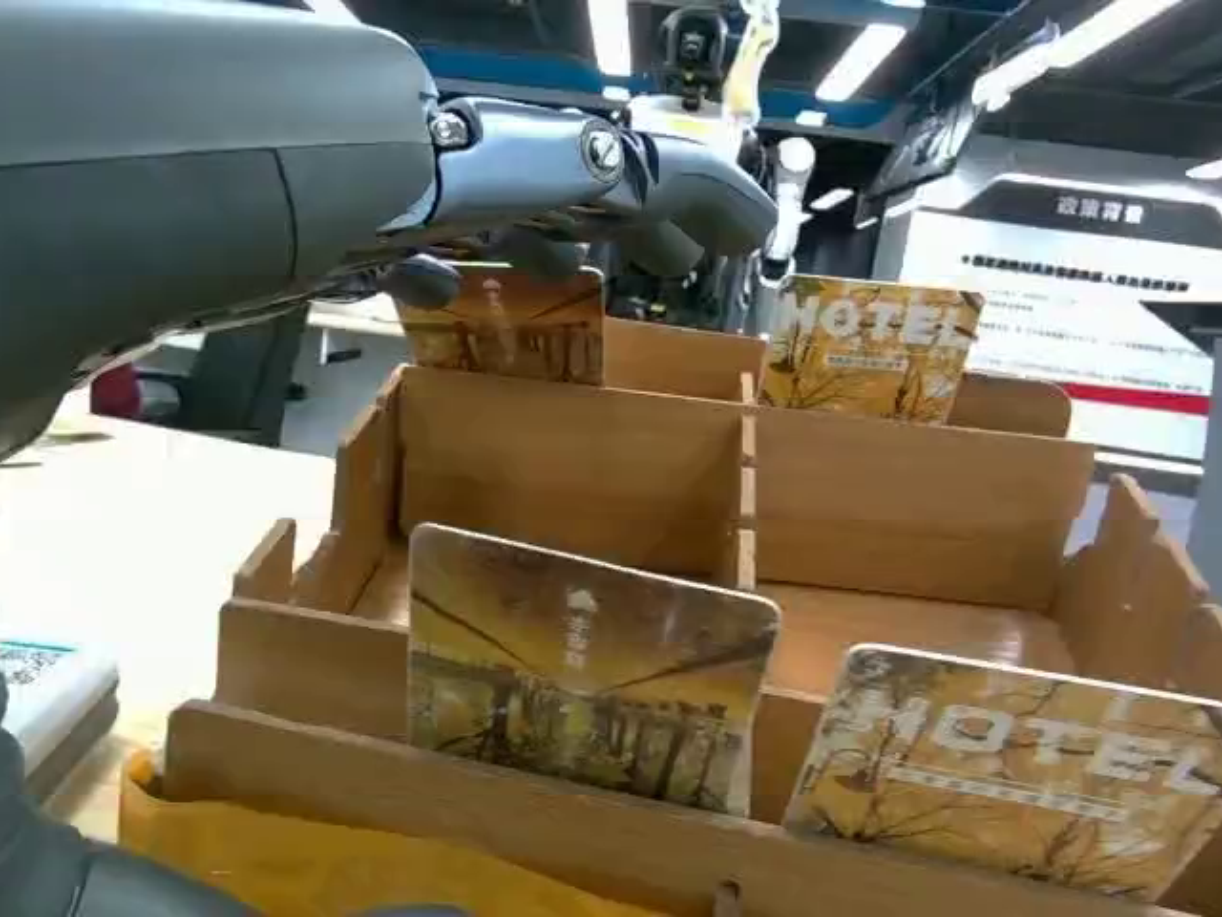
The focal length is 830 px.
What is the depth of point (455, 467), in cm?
23.0
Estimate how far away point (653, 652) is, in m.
0.11
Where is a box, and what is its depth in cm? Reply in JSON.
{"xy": [778, 501], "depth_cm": 22.2}
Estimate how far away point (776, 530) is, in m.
0.22
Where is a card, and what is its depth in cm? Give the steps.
Position in the image: (587, 660)
Opposite edges: (412, 632), (755, 708)
Apparent size = √((755 - 412)² + (708 - 632)²) = 351 px
True size ≈ 5.1 cm
Depth = focal length · true size / apparent size = 830 · 5.1 / 351 = 12.1 cm
